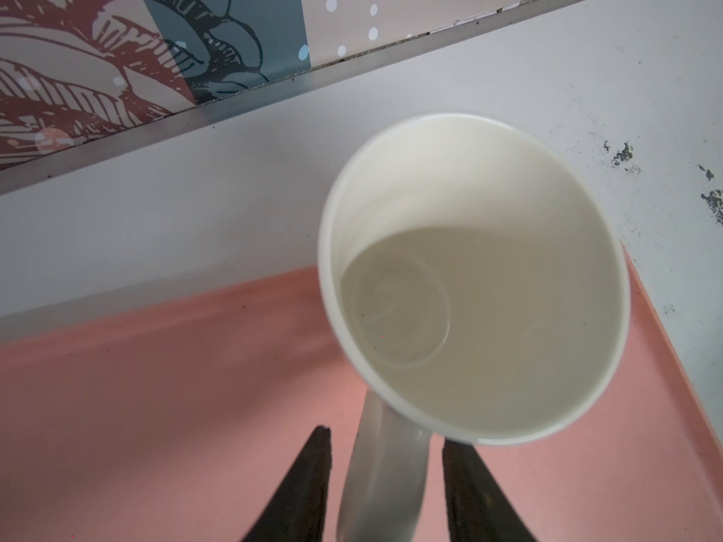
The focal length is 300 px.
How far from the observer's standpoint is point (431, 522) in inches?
5.78

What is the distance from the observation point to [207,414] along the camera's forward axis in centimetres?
15.1

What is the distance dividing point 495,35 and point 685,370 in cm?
26.8

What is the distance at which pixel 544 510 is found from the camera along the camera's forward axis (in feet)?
0.50

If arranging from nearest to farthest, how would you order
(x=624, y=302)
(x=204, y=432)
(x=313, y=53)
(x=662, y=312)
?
1. (x=624, y=302)
2. (x=204, y=432)
3. (x=662, y=312)
4. (x=313, y=53)

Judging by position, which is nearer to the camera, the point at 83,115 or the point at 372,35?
the point at 83,115

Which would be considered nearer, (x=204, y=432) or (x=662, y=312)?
(x=204, y=432)

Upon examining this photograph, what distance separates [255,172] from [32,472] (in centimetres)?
16.2

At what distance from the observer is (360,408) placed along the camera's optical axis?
0.515 feet

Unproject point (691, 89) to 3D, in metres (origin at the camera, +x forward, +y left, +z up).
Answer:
(0.253, -0.304, 0.156)

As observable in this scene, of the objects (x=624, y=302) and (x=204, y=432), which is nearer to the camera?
(x=624, y=302)

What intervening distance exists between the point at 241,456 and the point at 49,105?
0.21 meters

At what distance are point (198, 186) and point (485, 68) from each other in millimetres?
228

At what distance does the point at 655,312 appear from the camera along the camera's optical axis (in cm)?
17.8

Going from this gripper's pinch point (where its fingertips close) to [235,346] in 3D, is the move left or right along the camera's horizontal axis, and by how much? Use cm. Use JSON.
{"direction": "left", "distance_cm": 7.0}

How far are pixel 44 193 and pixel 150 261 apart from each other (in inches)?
2.67

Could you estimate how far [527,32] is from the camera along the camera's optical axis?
9.89 inches

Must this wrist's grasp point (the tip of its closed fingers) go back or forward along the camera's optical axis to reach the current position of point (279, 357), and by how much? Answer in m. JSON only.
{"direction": "forward", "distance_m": 0.065}

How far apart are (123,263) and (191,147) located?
7.3 cm

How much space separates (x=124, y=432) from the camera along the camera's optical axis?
0.15 meters

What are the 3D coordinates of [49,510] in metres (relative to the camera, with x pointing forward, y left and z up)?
(0.138, 0.127, -0.092)

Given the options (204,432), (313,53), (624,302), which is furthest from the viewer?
(313,53)

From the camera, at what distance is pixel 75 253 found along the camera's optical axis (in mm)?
169

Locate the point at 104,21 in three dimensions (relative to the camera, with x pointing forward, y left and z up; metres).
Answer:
(0.168, 0.134, 0.122)

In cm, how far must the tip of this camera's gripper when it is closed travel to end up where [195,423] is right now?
10.2

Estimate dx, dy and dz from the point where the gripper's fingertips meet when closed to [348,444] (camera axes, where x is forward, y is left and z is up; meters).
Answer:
(0.058, 0.013, -0.031)

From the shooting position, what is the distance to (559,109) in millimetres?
231
